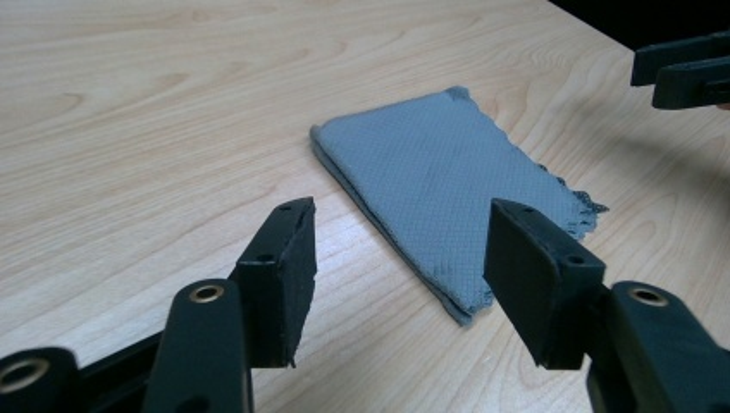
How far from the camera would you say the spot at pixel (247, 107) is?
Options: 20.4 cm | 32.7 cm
20.4 cm
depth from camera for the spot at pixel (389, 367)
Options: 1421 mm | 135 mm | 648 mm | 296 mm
135 mm
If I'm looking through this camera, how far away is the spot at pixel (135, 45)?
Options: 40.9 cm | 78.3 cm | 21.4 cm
21.4 cm
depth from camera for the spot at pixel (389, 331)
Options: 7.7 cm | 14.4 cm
14.4 cm
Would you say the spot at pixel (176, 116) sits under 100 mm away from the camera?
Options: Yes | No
No
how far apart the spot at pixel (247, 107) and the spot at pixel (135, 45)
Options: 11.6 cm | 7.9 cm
7.9 cm
